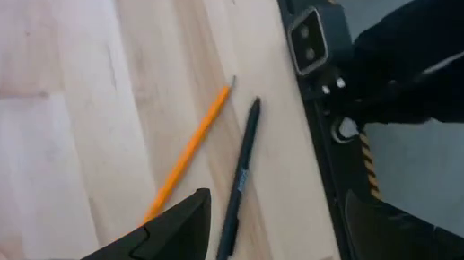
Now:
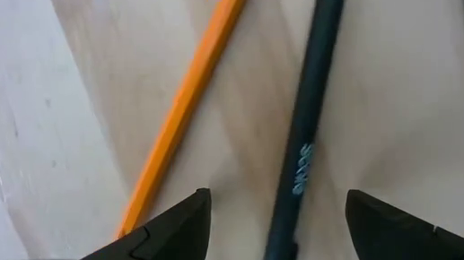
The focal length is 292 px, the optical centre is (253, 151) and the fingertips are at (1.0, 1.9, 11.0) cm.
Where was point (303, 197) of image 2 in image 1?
[242, 195]
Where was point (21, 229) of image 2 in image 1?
[95, 214]
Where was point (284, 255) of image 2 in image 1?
[232, 225]
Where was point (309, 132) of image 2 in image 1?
[246, 162]
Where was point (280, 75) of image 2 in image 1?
[233, 141]
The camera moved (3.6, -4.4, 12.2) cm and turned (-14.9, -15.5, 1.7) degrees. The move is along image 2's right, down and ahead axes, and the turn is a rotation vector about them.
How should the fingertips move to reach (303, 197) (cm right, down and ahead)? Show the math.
Match in image 1: (242, 195)
Lens distortion: small
With the camera's turn undone = (242, 195) rotated by (14.9, 15.5, -1.7) degrees = (323, 117)
Disparity in y = 117 - 197 = -80 px
Pixels from centre = 117 - 151 = -34 px
Depth = (focal length * move down - pixels from centre * move ahead) / disparity = (292 * (-4.4) - (-34) * 12.2) / (-80) = (-1284.8 - (-414.8)) / (-80) = -870 / (-80) = 10.9 cm
Right of the camera = (x - centre x) * depth / focal length = (303 - 253) * 10.9 / 292 = 1.9 cm
Down from the camera = (y - centre y) * depth / focal length = (197 - 151) * 10.9 / 292 = 1.7 cm
Offset = (right, down, depth) - fingertips = (1.9, 1.7, 10.9) - (1.0, 1.9, 11.0) = (0.9, -0.2, -0.1) cm
Between the fingers? yes
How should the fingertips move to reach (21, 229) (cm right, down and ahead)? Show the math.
Match in image 1: (95, 214)
Lens distortion: small
With the camera's turn undone = (95, 214) rotated by (14.9, 15.5, -1.7) degrees = (189, 137)
Disparity in x = 189 - 21 = 168 px
Pixels from centre = 189 - 253 = -64 px
Depth = (focal length * move right - pixels from centre * move ahead) / disparity = (292 * 3.6 - (-64) * 12.2) / 168 = (1051.2 - (-780.8)) / 168 = 1832 / 168 = 10.9 cm
Right of the camera ~ -8.8 cm
Down from the camera ~ 3.0 cm
Offset = (right, down, depth) - fingertips = (-8.8, 3.0, 10.9) - (1.0, 1.9, 11.0) = (-9.8, 1.1, -0.1) cm
Between the fingers? no
